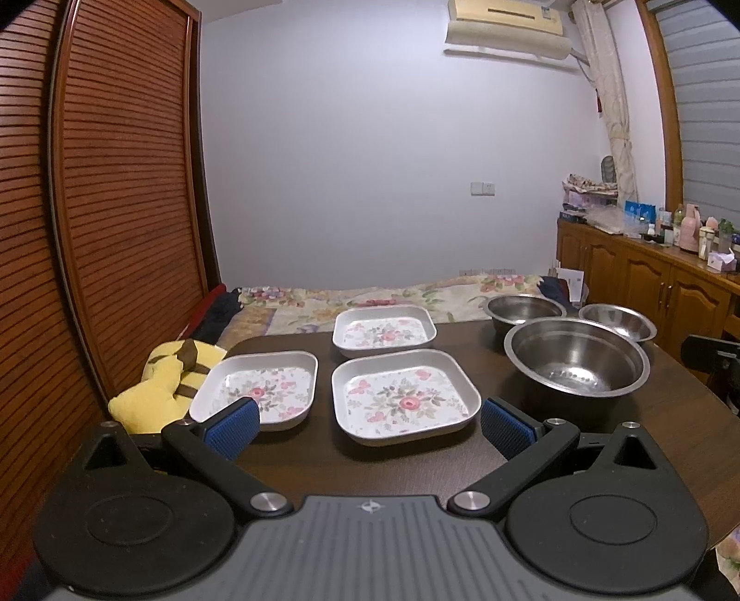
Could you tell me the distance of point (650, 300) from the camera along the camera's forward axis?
124.4cm

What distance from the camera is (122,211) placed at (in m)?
0.753

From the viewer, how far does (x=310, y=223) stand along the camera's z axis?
2.189 m

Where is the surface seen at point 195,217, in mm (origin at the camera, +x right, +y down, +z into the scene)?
(-704, -413, 1185)

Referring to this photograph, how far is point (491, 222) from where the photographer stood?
216.9 centimetres

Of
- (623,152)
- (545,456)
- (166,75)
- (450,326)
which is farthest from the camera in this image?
(623,152)

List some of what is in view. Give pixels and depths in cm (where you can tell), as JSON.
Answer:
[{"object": "dark table", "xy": [671, 416]}, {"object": "floral cover", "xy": [370, 298]}, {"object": "yellow plush toy", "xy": [162, 379], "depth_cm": 52.7}, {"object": "slatted wooden wardrobe", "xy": [116, 208], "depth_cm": 72.1}]

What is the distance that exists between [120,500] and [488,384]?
392 millimetres

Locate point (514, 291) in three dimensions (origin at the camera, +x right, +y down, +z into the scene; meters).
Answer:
(0.615, -0.136, 1.420)

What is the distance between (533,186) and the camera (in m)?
2.055

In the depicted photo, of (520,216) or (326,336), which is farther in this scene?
(520,216)

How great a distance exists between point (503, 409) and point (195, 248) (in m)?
1.373

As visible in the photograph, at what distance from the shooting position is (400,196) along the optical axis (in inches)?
83.51

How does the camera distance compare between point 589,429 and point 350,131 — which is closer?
point 589,429

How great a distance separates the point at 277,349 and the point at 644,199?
226.0 centimetres

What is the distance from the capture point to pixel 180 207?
1083 mm

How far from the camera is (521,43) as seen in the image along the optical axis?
1.548m

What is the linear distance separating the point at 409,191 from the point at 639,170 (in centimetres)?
156.4
